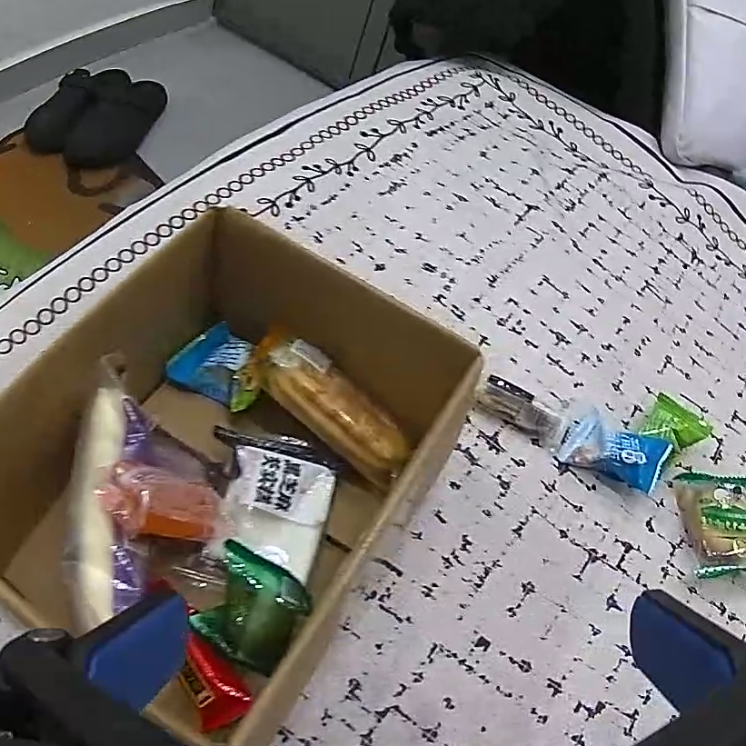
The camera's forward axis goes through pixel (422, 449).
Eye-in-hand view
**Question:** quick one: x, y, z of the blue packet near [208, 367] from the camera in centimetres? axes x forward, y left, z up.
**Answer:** (34.7, 10.7, 3.6)

